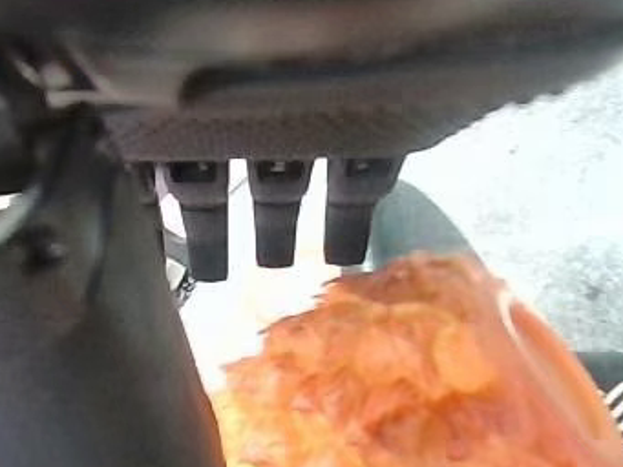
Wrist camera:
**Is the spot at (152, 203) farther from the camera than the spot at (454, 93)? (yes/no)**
yes

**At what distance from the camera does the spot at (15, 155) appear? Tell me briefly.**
5.0 centimetres from the camera.

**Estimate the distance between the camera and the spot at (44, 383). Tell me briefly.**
The camera is 4.9 centimetres from the spot at (44, 383).

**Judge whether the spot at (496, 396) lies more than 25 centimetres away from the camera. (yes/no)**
no

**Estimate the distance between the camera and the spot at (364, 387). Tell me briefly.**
The depth is 10.3 centimetres.

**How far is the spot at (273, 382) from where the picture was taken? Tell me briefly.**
Roughly 10.6 centimetres.

